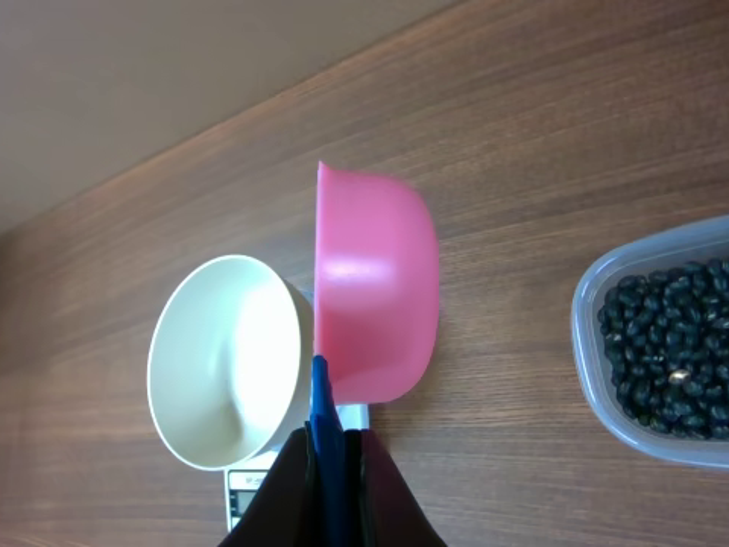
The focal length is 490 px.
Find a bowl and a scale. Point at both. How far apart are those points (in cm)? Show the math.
Bowl: at (228, 371), depth ≈ 45.9 cm
Scale: at (245, 477), depth ≈ 44.4 cm
Gap in the image plane ≈ 9.5 cm
Depth gap = 45.9 - 44.4 = 1.5 cm
Total distance = √(gap in the image plane² + depth gap²) = √(9.5² + 1.5²) = 9.6 cm
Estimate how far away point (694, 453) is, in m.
0.24
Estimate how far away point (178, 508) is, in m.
0.51
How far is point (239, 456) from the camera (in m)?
0.38
